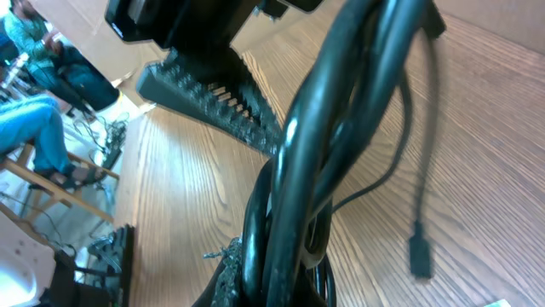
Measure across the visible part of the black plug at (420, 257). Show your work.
Actual size ≈ 6.6 cm
Edges: (419, 221), (421, 278)
Size in the image = √((421 - 419)² + (278 - 221)²) = 57 px
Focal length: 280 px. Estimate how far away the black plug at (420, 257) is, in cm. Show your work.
Distance from the camera = focal length × actual size / size in the image = 280 × 6.6 / 57 = 32.4 cm
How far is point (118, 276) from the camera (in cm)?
45.3
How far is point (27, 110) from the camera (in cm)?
161.9
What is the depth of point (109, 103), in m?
3.310
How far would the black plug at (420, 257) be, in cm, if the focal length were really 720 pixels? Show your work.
Distance from the camera = focal length × actual size / size in the image = 720 × 6.6 / 57 = 83.4 cm
